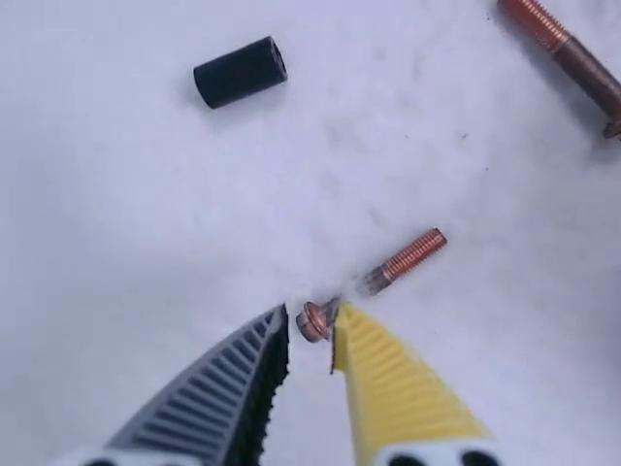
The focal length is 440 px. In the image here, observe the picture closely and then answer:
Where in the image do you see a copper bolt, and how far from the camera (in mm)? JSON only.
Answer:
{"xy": [404, 261], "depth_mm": 179}

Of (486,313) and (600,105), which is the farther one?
(486,313)

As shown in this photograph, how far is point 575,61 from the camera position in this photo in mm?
153

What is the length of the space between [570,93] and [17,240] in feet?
0.804

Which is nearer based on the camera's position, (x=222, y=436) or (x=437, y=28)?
(x=222, y=436)

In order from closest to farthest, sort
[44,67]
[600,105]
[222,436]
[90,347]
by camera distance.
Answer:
[222,436] → [600,105] → [44,67] → [90,347]

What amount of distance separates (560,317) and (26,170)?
241 millimetres

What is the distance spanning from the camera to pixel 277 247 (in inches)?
7.59

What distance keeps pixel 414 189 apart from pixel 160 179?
109 mm

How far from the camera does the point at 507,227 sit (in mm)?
179

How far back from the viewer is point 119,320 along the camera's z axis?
211mm

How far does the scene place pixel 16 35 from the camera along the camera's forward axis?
7.12 inches

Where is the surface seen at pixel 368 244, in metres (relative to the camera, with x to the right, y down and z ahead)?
(0.024, 0.004, 0.188)

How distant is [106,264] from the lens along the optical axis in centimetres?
20.5

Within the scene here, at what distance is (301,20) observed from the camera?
6.58 inches

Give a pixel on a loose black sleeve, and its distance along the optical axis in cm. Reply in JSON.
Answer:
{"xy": [239, 71], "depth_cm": 16.0}

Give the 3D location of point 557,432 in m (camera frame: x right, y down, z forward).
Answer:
(0.111, 0.089, 0.197)

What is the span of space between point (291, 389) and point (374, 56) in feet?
0.497

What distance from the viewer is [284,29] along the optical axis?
16.9 cm
